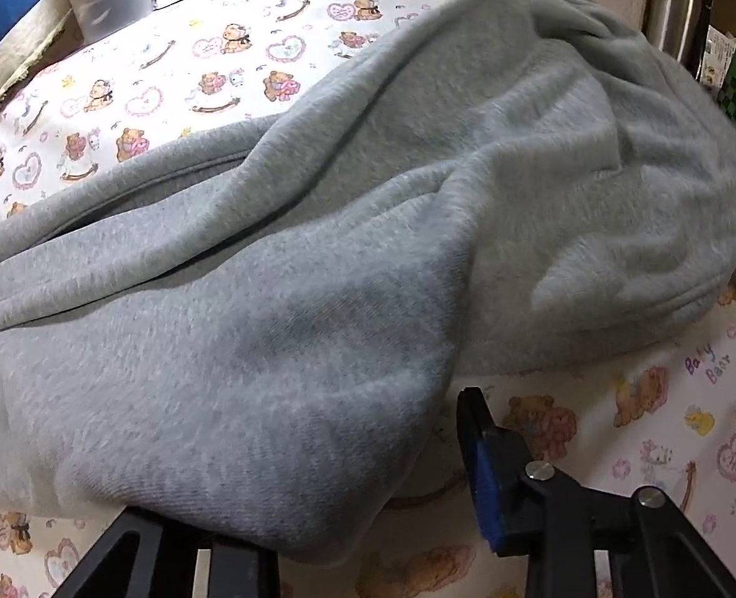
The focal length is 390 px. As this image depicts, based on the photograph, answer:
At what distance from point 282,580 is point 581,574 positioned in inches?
4.36

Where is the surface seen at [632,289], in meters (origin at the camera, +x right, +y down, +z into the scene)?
(0.108, -0.004, 0.131)

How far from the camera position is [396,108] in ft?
0.549

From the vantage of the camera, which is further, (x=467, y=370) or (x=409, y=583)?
(x=467, y=370)

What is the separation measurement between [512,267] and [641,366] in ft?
0.298

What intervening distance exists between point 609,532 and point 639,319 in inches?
4.32

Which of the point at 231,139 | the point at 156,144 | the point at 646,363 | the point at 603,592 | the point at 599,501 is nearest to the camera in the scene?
the point at 599,501

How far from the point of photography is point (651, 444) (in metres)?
0.126

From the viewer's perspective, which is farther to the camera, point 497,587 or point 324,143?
point 324,143

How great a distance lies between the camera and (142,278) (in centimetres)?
17.0

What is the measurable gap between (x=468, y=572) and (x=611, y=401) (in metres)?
0.095

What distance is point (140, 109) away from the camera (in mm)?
277

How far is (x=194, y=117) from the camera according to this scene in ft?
0.941

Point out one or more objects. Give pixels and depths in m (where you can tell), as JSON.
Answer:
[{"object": "teddy-bear print cloth", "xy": [681, 431], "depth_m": 0.126}, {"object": "grey sweatpants", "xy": [337, 268]}]

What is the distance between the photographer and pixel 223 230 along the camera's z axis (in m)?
0.172

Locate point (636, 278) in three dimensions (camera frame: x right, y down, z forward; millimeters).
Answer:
(112, -9, 133)

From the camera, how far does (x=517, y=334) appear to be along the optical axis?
13.7 cm

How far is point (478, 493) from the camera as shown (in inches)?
3.41
